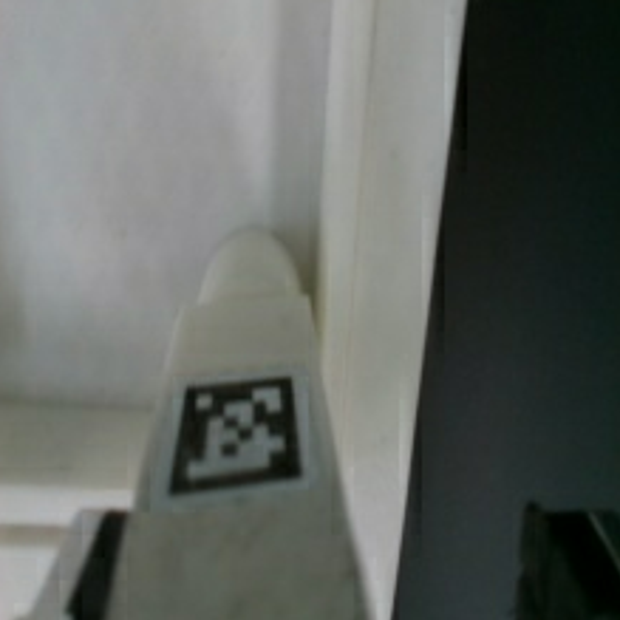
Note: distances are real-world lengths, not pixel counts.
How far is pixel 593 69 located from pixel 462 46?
0.04 metres

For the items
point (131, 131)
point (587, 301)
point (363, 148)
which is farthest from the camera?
point (587, 301)

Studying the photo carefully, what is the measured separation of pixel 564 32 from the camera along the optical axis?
5.40 inches

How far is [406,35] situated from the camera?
10.5cm

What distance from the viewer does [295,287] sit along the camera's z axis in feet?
0.44

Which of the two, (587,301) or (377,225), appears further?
(587,301)

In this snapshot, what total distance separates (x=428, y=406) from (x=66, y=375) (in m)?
0.12

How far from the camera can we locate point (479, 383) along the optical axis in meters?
0.16

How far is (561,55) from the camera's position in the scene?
0.14 meters

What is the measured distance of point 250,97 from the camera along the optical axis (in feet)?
0.43

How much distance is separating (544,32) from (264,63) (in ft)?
0.28

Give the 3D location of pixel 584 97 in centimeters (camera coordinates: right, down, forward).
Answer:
(8.8, -3.8, 14.2)

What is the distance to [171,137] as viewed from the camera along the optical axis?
13.2 cm

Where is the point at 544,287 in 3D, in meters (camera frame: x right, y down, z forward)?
(0.082, -0.004, 0.156)

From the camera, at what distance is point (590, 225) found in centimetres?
15.2

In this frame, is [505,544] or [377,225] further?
[505,544]

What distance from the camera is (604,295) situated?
15.9cm

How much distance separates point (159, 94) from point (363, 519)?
0.301 feet

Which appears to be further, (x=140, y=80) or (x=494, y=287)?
(x=494, y=287)

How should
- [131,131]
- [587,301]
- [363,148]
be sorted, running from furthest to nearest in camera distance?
[587,301], [131,131], [363,148]

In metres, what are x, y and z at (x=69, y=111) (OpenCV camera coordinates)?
(-0.069, -0.032, 0.128)

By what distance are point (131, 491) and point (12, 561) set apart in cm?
3.6

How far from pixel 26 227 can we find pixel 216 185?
5.7 centimetres
